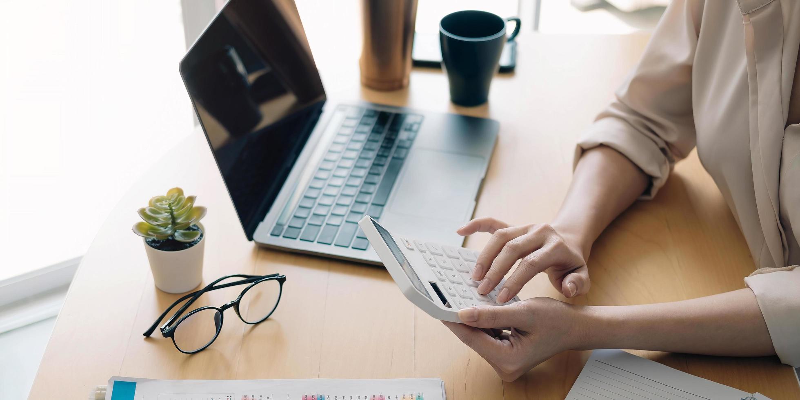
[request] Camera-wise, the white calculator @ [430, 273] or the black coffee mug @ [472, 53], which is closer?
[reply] Looks like the white calculator.
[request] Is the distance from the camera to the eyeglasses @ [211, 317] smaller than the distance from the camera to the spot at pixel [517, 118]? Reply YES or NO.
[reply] YES
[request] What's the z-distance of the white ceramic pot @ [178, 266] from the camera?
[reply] About 887 millimeters.
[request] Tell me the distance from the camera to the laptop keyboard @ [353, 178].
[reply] About 1060 millimeters.
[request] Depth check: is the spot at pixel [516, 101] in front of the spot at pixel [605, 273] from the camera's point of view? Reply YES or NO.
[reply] NO
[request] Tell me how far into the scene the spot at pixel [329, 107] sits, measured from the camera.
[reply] 1202 millimeters or so.
